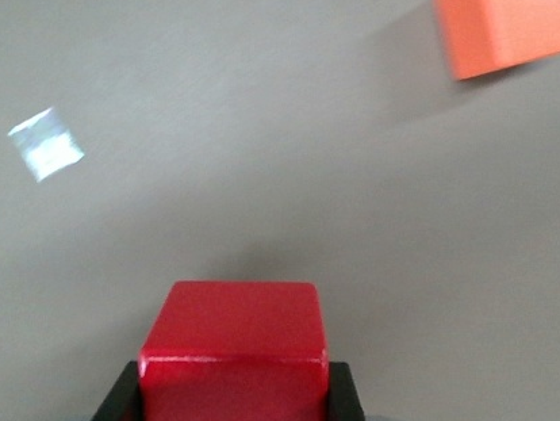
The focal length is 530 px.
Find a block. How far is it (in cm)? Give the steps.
Pixel: (233, 358)
Edge pixels: (142, 395), (326, 395)
Size in the image = 326 - 142 = 184 px
Actual size ~ 4.9 cm
Distance = focal length * actual size / size in the image = 530 * 4.9 / 184 = 14.1 cm
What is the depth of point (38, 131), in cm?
26.4
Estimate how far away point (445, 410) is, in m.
0.31
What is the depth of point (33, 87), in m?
0.26
